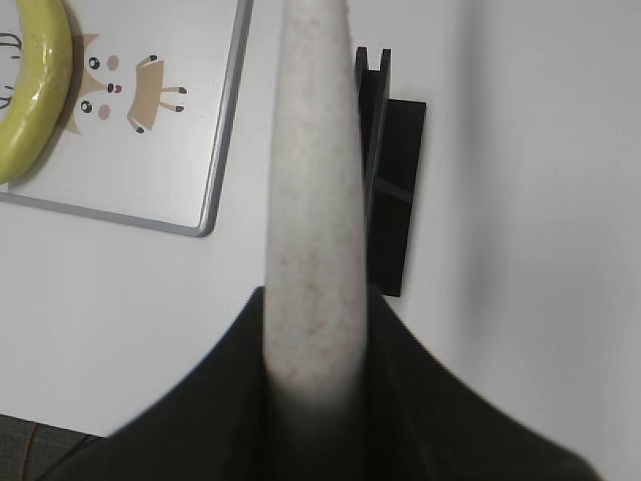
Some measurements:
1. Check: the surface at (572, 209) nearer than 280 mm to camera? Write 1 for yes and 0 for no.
0
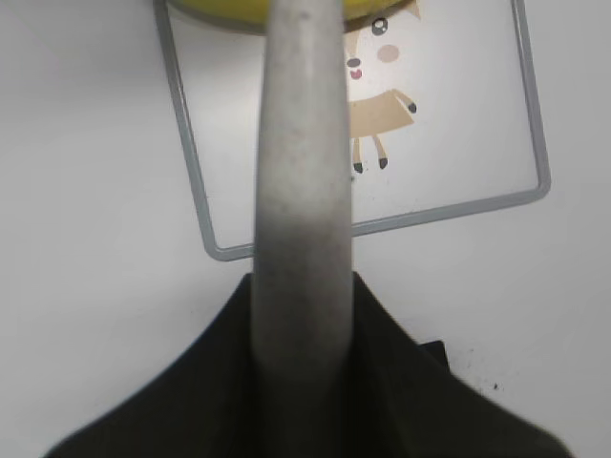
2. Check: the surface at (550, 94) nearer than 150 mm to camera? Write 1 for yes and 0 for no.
0
